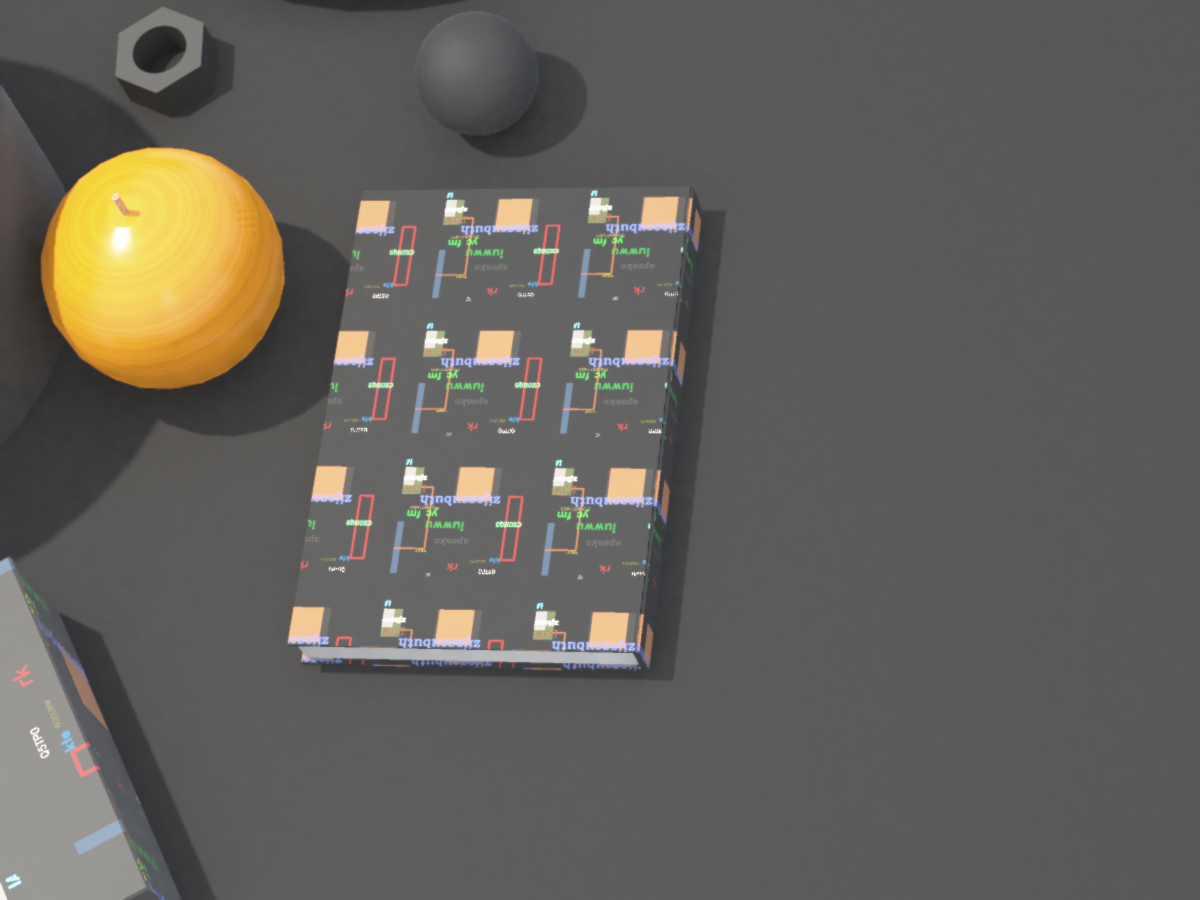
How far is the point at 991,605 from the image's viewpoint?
107.3cm

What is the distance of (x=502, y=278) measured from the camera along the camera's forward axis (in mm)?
1148

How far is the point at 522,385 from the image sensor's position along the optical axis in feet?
3.699

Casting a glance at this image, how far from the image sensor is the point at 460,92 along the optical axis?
1162 millimetres

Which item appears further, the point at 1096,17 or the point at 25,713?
the point at 1096,17

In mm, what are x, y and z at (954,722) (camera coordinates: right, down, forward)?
(110, 85, 1058)

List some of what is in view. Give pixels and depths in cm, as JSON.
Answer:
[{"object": "nut", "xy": [157, 44], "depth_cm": 123.5}]

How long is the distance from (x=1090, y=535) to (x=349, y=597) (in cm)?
23.9

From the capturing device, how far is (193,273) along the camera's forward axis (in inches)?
43.96

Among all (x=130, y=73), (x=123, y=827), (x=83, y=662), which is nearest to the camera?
(x=123, y=827)

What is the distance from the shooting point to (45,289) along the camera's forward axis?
1.141 meters

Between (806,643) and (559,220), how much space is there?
0.576ft

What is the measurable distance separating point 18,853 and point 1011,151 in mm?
400

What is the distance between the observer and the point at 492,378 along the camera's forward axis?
113.1 centimetres

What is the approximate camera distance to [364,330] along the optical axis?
1.151 metres

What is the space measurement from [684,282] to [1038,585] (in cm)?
16.1

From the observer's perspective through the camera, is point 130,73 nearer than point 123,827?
No

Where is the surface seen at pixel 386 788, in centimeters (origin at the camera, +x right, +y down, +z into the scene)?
(-6.8, 10.8, 109.0)
